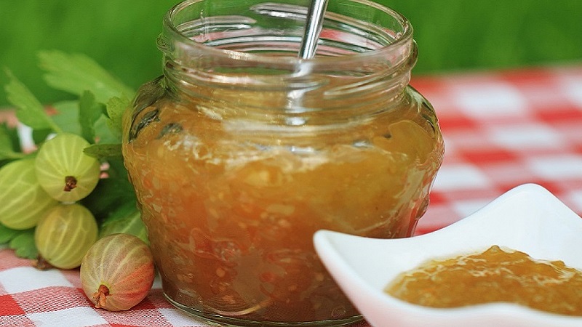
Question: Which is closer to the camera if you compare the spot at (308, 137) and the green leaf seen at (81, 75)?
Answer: the spot at (308, 137)

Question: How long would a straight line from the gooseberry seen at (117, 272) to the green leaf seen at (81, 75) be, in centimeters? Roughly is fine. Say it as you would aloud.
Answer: eight centimetres

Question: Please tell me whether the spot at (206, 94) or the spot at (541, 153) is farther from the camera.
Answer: the spot at (541, 153)

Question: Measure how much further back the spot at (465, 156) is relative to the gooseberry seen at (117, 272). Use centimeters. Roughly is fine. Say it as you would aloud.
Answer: fourteen centimetres

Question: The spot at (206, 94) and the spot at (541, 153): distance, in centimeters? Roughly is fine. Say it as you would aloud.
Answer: nineteen centimetres

